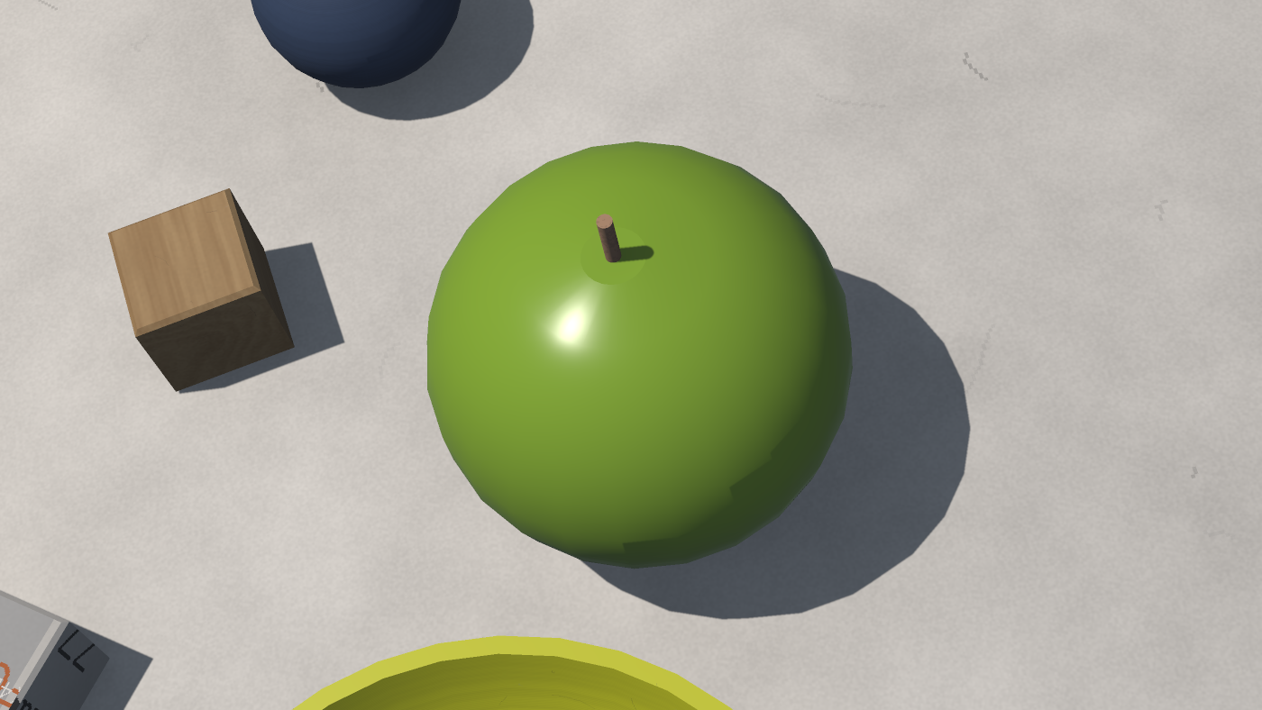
[request] How far apart, point to point, are the cube @ (200, 290) and the spot at pixel (348, 69)? Use mm.
[reply] about 55 mm
[request] Estimate how far from the lens the cube @ (200, 290) is. Use mm.
[reply] about 354 mm
[request] What's the as-the-crow-flies distance from the spot at pixel (623, 279) to the spot at pixel (589, 414)? Use mm.
[reply] about 21 mm
[request] From the camera, how far is the spot at pixel (623, 279)? Use mm.
[reply] about 296 mm
[request] How much distance lies between the spot at pixel (1143, 372) and the spot at pixel (425, 3), point to point? Use mm.
[reply] about 152 mm
[request] Depth to the spot at pixel (589, 414), please. Use mm.
[reply] about 294 mm
[request] Give the depth of the spot at pixel (348, 69) relative to the camera. Use mm.
[reply] about 378 mm
[request] Calculate the distance from the spot at pixel (90, 395) to the spot at pixel (430, 232). Use mm.
[reply] about 73 mm
